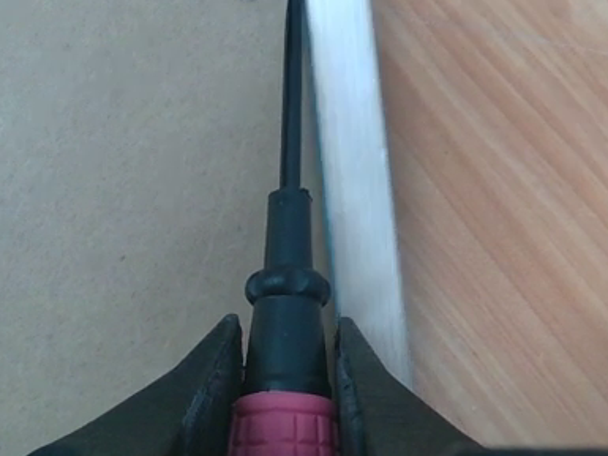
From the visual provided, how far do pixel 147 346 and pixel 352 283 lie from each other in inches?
2.04

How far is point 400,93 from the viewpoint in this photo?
17.7 cm

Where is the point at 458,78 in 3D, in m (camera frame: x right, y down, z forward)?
(0.041, -0.039, 0.178)

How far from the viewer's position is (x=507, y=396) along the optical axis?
172 millimetres

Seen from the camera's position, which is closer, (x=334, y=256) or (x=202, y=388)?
(x=202, y=388)

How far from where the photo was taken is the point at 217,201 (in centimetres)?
16.8

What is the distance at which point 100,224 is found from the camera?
16.5 cm

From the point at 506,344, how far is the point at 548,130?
2.27 inches

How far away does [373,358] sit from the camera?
0.382 ft

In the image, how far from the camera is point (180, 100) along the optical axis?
16.9cm

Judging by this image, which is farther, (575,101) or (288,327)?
(575,101)

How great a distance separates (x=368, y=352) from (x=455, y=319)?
6.1cm

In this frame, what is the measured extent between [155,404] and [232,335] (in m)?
0.04

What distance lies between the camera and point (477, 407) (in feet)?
0.56

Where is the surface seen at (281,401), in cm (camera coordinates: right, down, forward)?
(-0.4, 3.0, 11.5)

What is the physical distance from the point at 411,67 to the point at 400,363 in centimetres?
7.7

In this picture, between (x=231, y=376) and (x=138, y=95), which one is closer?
(x=231, y=376)

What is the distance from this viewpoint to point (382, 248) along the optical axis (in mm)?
166

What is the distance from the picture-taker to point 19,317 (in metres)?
0.16

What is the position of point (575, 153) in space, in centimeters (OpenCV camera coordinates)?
(7.2, -2.0, 17.8)

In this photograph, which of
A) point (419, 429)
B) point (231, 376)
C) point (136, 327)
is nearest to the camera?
point (419, 429)

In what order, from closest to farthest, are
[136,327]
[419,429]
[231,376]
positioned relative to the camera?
[419,429] → [231,376] → [136,327]
